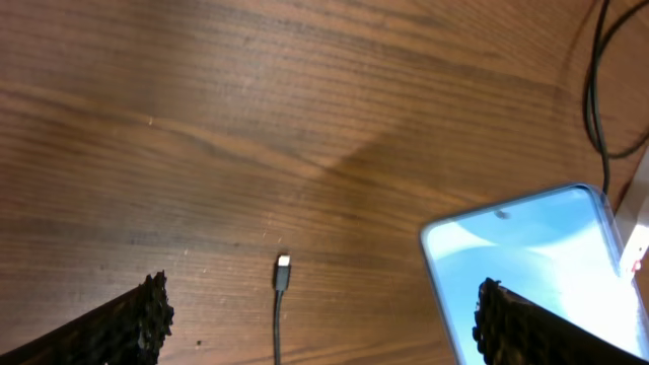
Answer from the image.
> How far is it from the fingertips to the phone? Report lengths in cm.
Close to 36.0 cm.
